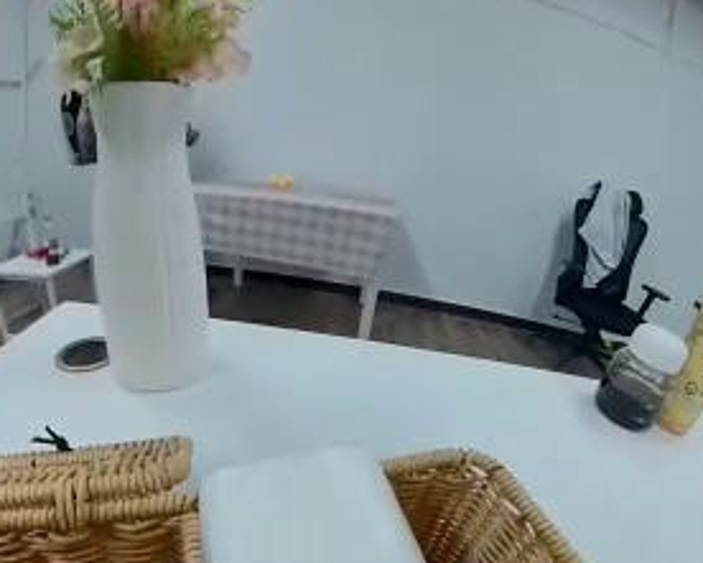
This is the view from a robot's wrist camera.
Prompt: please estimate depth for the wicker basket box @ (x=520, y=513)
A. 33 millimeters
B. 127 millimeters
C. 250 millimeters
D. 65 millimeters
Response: B.

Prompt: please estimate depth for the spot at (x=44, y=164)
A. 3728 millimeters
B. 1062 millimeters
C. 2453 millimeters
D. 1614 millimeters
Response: C.

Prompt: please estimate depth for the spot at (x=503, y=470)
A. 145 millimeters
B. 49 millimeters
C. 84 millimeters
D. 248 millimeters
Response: A.

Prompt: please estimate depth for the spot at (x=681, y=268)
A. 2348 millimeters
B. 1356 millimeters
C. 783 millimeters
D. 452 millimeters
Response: A.

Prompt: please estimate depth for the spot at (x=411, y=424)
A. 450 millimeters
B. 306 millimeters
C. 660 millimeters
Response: B.

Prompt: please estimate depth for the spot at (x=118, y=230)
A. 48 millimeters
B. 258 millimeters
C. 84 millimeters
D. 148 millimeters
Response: B.

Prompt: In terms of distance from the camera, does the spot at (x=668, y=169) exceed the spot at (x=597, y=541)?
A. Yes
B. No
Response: A.

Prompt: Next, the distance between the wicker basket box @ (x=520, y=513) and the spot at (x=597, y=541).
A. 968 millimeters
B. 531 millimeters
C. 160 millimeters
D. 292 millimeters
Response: C.

